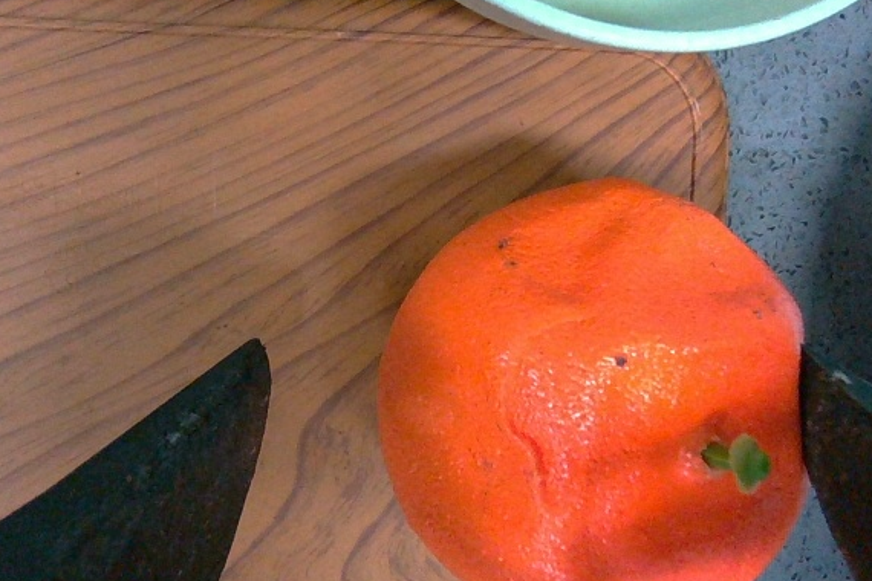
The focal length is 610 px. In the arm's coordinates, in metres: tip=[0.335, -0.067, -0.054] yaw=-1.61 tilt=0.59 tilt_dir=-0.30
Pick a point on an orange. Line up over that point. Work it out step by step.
Orange: pixel (586, 398)
Spot straight below the gripper: (524, 365)
Error right in the picture ≈ 0.004 m
Error up in the picture ≈ -0.002 m
Picture right, in the arm's axes = (cos(yaw), sin(yaw)) = (cos(-1.61), sin(-1.61)) = (-0.039, -0.999)
Picture up, in the arm's axes = (-sin(yaw), cos(yaw)) = (0.999, -0.039)
Move = error right * picture right + error up * picture up = 0.004 * (-0.039, -0.999) + (-0.002) * (0.999, -0.039) = (-0.002, -0.004) m
Goal = tip + move = (0.335, -0.067) + (-0.002, -0.004) = (0.333, -0.071) m
Length of the move = sqrt((-0.002)^2 + (-0.004)^2) = 0.004 m
Lined up to begin with (within 0.02 m)? 0.004 < 0.02, so yes
